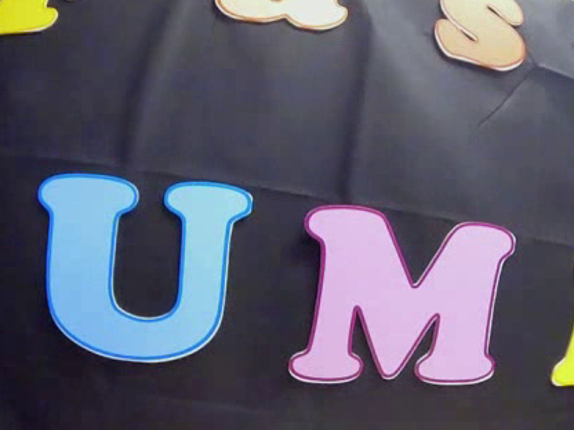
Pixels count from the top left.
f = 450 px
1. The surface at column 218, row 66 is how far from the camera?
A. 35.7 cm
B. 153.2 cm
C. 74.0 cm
C
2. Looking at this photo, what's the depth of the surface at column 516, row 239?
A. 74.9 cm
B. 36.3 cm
A
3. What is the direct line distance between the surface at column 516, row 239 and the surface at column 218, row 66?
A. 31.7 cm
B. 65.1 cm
B
